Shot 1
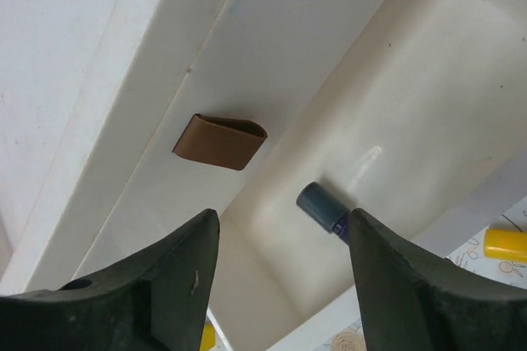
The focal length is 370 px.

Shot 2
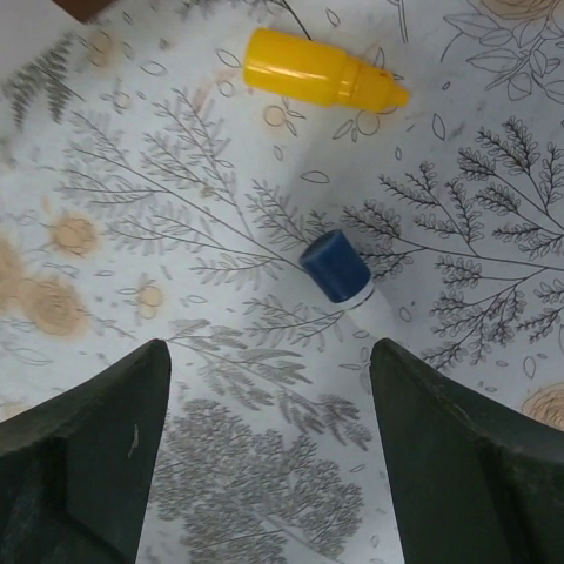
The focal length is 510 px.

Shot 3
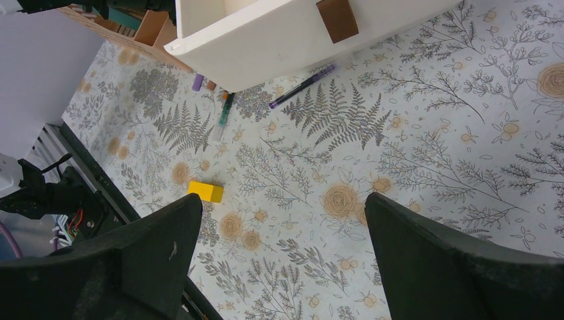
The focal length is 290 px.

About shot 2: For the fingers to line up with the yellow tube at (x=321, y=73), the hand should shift 1.8cm right.
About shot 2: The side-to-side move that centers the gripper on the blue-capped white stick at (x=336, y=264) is 2.6cm right.
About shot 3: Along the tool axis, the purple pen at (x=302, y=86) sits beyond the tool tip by 27.9cm.
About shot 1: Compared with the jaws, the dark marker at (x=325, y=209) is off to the right.
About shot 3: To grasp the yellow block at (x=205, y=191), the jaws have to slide left.
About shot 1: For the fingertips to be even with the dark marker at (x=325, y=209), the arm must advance 5.2cm.
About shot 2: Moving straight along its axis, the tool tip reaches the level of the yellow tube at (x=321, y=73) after 9.2cm.
